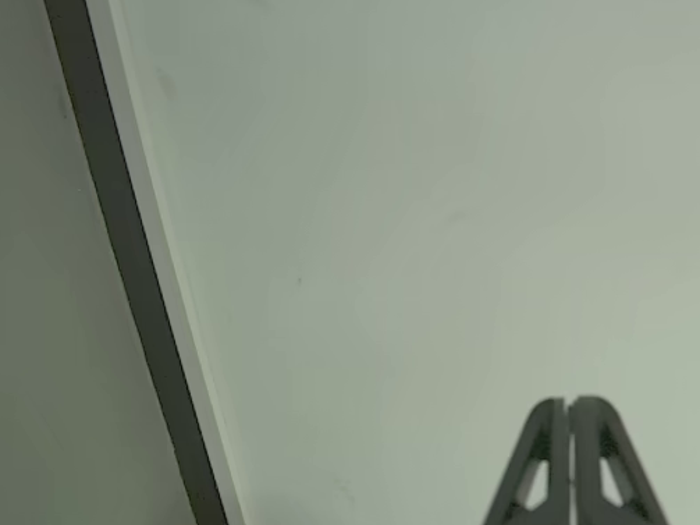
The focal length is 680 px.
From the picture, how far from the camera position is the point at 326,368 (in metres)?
0.822

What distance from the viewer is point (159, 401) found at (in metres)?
0.900

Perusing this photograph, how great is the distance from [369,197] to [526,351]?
23.4 cm

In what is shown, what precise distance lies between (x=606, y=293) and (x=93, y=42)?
54.8cm

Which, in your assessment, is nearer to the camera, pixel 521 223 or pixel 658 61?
pixel 658 61

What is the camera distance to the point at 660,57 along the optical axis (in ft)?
1.968

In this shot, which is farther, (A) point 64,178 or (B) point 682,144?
(A) point 64,178

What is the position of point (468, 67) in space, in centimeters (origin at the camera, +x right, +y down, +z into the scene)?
(11.1, -18.3, 66.1)

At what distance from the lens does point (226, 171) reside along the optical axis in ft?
2.542

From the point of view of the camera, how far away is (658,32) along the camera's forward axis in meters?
0.594

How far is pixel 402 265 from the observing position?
0.749 meters

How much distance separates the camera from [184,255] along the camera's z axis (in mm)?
825

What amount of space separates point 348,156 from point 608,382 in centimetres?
36.6

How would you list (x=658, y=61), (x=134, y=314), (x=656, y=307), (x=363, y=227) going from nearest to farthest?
(x=658, y=61)
(x=656, y=307)
(x=363, y=227)
(x=134, y=314)

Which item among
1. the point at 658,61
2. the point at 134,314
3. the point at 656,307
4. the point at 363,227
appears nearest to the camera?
the point at 658,61

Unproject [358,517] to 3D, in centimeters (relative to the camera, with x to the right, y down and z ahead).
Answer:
(0.7, 33.1, 88.9)

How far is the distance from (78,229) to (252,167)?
18.7 cm

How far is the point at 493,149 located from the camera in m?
0.678

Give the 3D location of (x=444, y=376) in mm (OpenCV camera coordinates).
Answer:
(106, 129, 779)

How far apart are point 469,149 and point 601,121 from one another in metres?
0.131

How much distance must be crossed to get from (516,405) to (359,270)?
0.763 ft

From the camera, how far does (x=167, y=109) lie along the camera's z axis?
77.0cm
